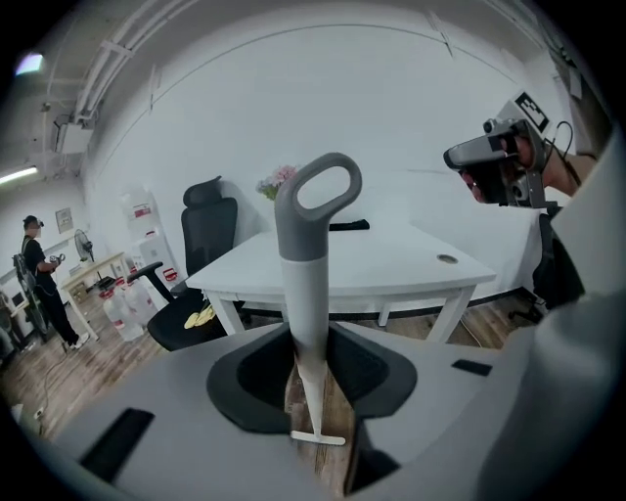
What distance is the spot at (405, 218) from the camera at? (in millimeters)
Close to 799 millimeters.
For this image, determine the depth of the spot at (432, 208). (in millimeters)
Looks like 746 millimeters.
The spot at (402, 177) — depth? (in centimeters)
71.5 centimeters.
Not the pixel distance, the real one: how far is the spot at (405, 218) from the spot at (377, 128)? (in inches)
Somewhere around 21.5 inches.
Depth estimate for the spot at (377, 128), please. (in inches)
25.0 inches.
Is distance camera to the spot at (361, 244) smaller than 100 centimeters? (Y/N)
Y
